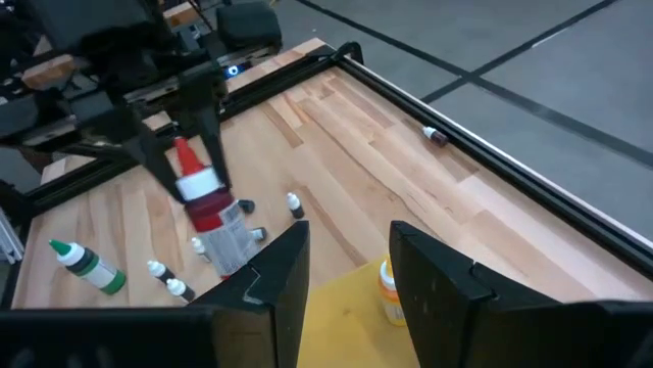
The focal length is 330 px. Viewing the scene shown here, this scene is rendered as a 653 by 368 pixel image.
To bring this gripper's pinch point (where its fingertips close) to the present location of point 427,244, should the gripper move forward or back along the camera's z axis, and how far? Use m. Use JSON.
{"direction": "back", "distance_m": 0.021}

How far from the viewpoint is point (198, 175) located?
0.707ft

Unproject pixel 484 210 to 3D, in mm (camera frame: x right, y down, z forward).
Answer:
(209, 37, 434)

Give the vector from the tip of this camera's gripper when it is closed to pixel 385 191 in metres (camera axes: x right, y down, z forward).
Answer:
(0.079, -0.004, 0.387)

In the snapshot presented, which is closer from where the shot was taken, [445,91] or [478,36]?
[445,91]

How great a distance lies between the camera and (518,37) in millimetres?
2219

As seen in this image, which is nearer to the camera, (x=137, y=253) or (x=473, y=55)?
(x=137, y=253)

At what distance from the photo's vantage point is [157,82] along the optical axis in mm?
216

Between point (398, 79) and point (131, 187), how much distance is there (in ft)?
6.320

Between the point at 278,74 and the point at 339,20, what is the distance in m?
2.630

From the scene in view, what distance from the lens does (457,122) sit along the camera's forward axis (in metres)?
1.802

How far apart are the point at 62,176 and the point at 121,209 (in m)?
0.208

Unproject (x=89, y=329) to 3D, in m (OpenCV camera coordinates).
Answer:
(-0.025, 0.016, 0.035)

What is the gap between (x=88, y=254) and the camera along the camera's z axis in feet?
1.473

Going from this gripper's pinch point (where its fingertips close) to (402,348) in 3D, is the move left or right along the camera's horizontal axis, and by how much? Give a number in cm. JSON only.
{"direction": "right", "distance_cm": 7.1}

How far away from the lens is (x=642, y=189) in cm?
130.6

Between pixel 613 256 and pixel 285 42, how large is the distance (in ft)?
10.129

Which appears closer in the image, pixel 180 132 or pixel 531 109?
pixel 180 132

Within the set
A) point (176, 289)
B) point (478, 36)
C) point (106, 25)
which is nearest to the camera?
point (106, 25)

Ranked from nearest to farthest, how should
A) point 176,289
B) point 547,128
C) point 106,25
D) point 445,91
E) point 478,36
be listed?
point 106,25, point 176,289, point 547,128, point 445,91, point 478,36

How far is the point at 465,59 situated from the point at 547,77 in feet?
1.661

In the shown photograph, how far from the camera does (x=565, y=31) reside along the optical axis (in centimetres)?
214.4

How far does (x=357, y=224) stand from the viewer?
468 millimetres

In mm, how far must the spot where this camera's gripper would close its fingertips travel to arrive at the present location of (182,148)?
157

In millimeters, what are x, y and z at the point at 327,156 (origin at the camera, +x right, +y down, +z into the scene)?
(4, -43, 579)

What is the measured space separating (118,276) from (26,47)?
170.5cm

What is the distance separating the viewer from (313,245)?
0.461m
